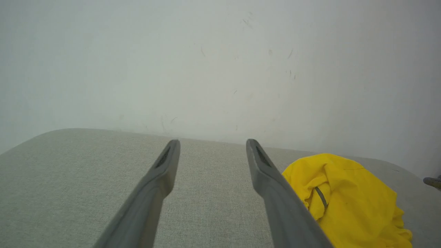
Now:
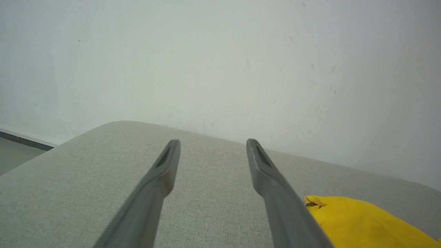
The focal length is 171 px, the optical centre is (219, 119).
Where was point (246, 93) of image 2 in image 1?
[205, 85]
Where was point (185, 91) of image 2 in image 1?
[135, 88]
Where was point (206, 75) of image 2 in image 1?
[158, 67]
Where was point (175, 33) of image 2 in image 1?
[113, 20]
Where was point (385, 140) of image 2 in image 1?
[344, 121]
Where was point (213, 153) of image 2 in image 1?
hidden
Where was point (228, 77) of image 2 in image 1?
[183, 69]
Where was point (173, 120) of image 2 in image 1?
[126, 121]
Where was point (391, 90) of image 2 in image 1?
[347, 72]
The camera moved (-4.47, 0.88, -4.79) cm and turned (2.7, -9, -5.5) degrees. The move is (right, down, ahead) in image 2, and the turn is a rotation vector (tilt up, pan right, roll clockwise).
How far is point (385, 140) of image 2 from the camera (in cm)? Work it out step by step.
Same point in image 1: (344, 121)
Lens distortion: too large to triangulate
Depth: about 58.4 cm
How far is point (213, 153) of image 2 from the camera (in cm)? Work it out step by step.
Same point in image 1: hidden, so can't triangulate
Depth: about 41.6 cm
